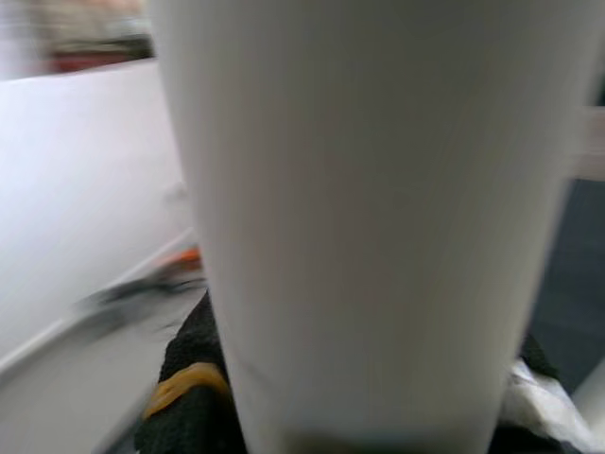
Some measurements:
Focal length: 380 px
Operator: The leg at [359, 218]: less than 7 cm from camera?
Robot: yes
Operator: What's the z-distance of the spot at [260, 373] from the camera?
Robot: 6.1 cm
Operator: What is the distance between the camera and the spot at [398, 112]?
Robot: 3.9 cm
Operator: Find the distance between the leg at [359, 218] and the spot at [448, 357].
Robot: 3.1 cm
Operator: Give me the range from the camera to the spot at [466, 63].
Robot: 3.8 cm
